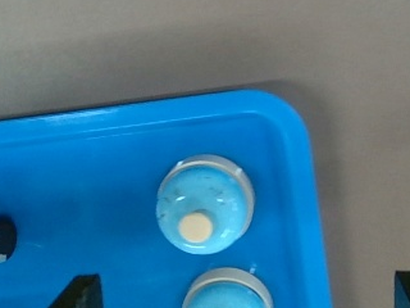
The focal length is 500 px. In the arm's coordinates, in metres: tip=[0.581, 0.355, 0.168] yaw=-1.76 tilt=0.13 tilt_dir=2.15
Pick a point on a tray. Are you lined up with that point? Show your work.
Tray: pixel (98, 149)
Spot straight below the gripper: (283, 149)
Error right in the picture ≈ -0.130 m
Error up in the picture ≈ -0.010 m
Picture right, in the arm's axes = (cos(yaw), sin(yaw)) = (cos(-1.76), sin(-1.76)) = (-0.188, -0.982)
Picture up, in the arm's axes = (-sin(yaw), cos(yaw)) = (0.982, -0.188)
Move = error right · picture right + error up · picture up = -0.130 · (-0.188, -0.982) + (-0.010) · (0.982, -0.188) = (0.015, 0.130) m
Target = tip + move = (0.581, 0.355) + (0.015, 0.130) = (0.596, 0.485) m
Distance to move = √(0.015² + 0.130²) = 0.131 m
Lined up (within 0.02 m)? 0.131 ≥ 0.02, so no
